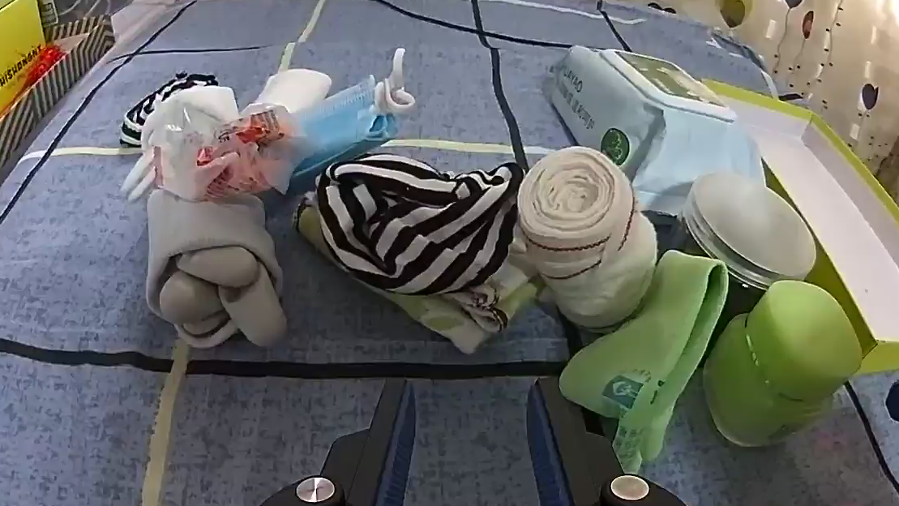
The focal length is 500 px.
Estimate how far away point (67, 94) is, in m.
0.335
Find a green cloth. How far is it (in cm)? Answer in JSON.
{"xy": [633, 373], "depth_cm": 15.4}
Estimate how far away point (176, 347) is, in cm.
18.3
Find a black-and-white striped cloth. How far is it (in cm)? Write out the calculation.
Position in the image: (408, 226)
Endpoints: (321, 219), (514, 232)
Span in pixels = √((514 - 321)² + (232 - 219)²) = 193 px
Physical span ≈ 7.3 cm
Distance = focal length × physical span / span in pixels = 500 × 7.3 / 193 = 18.9 cm
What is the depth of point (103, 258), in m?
0.205
